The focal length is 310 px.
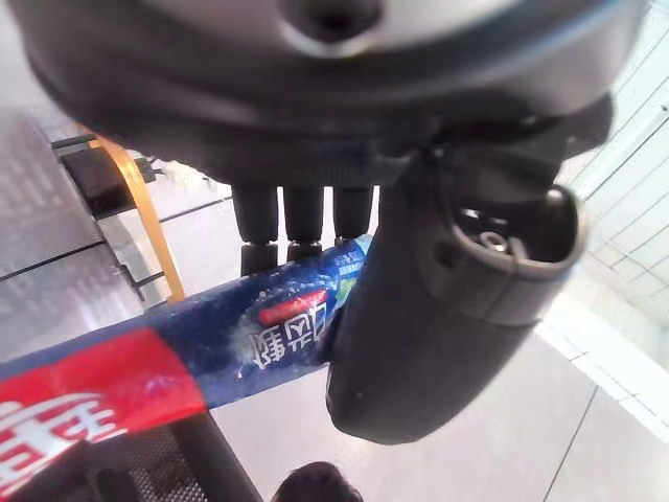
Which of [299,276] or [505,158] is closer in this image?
[505,158]

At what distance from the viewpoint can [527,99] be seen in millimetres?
44

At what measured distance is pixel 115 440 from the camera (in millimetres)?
76

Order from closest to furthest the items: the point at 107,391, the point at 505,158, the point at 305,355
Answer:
the point at 505,158 → the point at 107,391 → the point at 305,355

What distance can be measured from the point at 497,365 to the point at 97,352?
95 millimetres

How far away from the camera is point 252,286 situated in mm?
103

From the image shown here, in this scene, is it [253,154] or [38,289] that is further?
[38,289]

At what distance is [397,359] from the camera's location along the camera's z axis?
7.0 centimetres

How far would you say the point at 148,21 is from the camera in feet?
0.136

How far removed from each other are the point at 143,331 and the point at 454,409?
0.083 meters

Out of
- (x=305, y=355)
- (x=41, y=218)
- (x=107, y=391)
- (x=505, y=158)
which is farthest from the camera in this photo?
(x=41, y=218)

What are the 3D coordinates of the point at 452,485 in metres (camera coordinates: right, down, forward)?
(0.283, 0.541, 0.767)

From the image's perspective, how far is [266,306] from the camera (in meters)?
0.097

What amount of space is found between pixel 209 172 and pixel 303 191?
5.2 cm

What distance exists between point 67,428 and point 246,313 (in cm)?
4.7

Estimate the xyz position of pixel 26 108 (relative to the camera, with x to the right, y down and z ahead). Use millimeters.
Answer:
(-273, -137, 272)

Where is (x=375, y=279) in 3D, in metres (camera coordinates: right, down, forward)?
(0.008, 0.004, 0.066)

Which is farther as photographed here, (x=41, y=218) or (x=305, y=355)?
(x=41, y=218)

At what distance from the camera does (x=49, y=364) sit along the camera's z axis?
0.078m

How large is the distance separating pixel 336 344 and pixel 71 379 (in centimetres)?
6.6

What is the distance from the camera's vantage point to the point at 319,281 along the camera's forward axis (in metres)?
0.106

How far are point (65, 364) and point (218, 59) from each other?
3.21 inches

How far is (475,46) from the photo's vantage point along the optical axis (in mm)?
40
